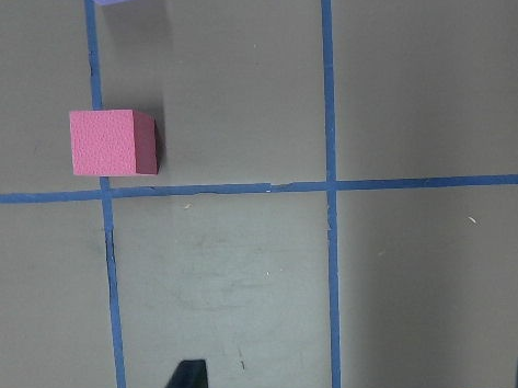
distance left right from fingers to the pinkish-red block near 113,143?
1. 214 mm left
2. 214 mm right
1
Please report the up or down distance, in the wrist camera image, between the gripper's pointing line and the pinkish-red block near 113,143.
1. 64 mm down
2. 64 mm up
2
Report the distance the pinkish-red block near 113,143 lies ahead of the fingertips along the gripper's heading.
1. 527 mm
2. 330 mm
2
